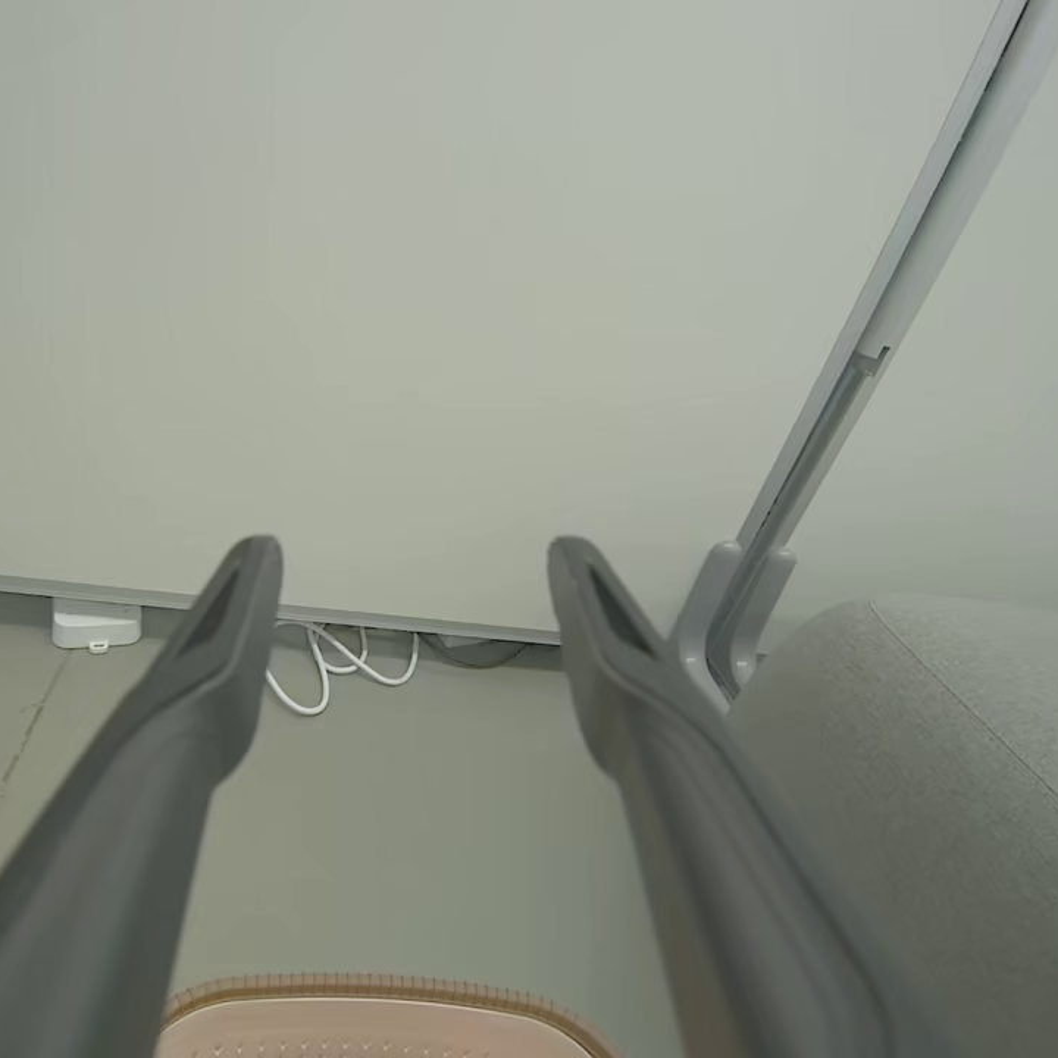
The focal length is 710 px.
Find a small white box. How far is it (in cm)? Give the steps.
Location: (93, 626)
Opposite edges: (51, 623), (140, 631)
Apparent span = √((140 - 51)² + (631 - 623)²) = 89 px
Actual span ≈ 9.3 cm
Depth = focal length × actual span / apparent span = 710 × 9.3 / 89 = 74.2 cm
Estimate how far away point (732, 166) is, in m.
0.640
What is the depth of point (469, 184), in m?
0.617
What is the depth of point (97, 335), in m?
0.634
